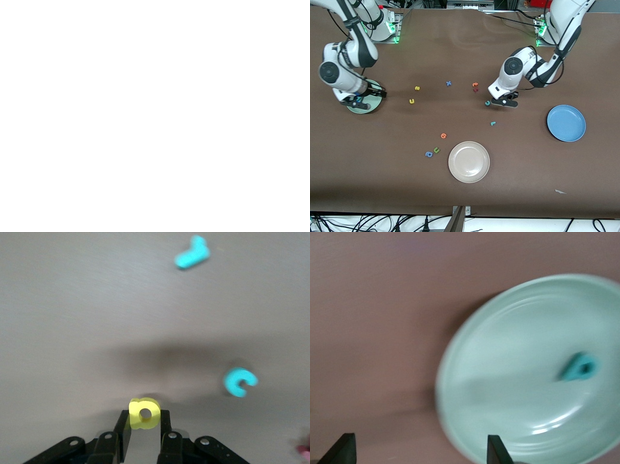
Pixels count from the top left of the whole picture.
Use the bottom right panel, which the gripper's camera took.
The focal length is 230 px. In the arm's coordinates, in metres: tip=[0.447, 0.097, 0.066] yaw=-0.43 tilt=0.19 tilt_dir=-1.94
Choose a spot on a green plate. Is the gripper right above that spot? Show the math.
Green plate: at (515, 410)
Going straight down, the gripper lands at: (426, 393)
Error right in the picture ≈ 0.091 m
Error up in the picture ≈ -0.020 m
Picture right, in the arm's axes = (cos(yaw), sin(yaw)) = (cos(-0.43), sin(-0.43)) = (0.909, -0.417)
Picture up, in the arm's axes = (-sin(yaw), cos(yaw)) = (0.417, 0.909)
Move = error right * picture right + error up * picture up = 0.091 * (0.909, -0.417) + (-0.020) * (0.417, 0.909) = (0.074, -0.056) m
Goal = tip + move = (0.447, 0.097) + (0.074, -0.056) = (0.521, 0.041) m
Length of the move = sqrt(0.074^2 + (-0.056)^2) = 0.093 m
Lined up (within 0.02 m)? 0.093 >= 0.02, so no
